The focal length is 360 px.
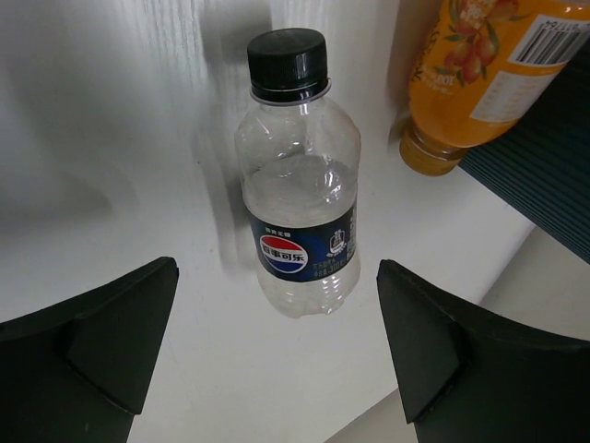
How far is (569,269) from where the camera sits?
0.609 meters

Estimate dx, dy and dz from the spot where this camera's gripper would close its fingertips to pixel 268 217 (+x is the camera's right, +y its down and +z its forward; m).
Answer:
(-0.003, -0.020, 0.013)

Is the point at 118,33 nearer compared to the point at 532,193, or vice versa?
the point at 118,33

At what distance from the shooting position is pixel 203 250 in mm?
214

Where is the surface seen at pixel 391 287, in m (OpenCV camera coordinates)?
(0.037, 0.022, 0.129)

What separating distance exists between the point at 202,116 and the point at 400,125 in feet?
0.457

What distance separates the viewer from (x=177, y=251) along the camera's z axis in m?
0.203

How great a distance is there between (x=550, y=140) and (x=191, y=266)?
0.216 metres

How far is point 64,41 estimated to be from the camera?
118mm

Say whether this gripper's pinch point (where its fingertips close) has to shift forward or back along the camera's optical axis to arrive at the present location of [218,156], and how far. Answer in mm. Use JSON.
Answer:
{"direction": "forward", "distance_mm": 29}

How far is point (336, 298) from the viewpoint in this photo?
0.215 m

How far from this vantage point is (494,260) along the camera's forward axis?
60.6 cm

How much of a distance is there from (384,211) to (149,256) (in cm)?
19.0

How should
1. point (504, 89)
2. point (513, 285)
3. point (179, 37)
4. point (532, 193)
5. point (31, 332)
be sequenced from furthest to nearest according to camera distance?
point (513, 285) → point (532, 193) → point (504, 89) → point (179, 37) → point (31, 332)

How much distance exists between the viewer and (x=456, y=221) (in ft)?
1.315

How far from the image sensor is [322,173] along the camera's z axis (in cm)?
15.5

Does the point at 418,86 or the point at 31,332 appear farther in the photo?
the point at 418,86

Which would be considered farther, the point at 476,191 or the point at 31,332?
the point at 476,191

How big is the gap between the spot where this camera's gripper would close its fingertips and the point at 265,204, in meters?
0.028

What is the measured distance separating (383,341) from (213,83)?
1.605 feet

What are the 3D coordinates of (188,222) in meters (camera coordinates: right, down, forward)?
(-0.053, -0.001, 0.194)

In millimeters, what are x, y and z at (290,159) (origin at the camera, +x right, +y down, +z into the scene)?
(1, -27, 149)

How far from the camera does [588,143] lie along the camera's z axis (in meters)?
0.183

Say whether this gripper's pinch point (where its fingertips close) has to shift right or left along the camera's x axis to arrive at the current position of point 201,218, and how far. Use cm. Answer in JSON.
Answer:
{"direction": "left", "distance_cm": 4.2}

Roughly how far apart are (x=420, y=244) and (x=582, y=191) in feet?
0.655

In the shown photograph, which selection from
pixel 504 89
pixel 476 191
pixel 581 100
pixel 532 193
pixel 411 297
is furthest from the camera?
pixel 476 191

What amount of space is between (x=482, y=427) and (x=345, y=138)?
4.61 inches
